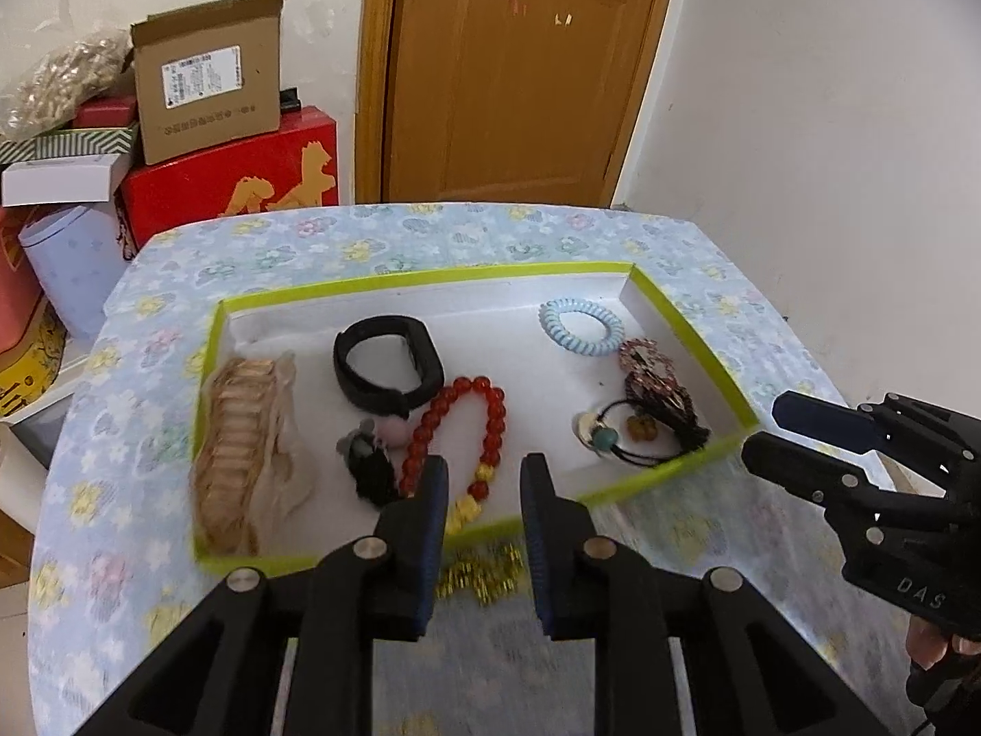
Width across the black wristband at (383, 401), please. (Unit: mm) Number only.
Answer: 52
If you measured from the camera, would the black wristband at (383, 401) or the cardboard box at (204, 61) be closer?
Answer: black wristband
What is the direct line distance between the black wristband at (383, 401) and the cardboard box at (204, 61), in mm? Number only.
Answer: 638
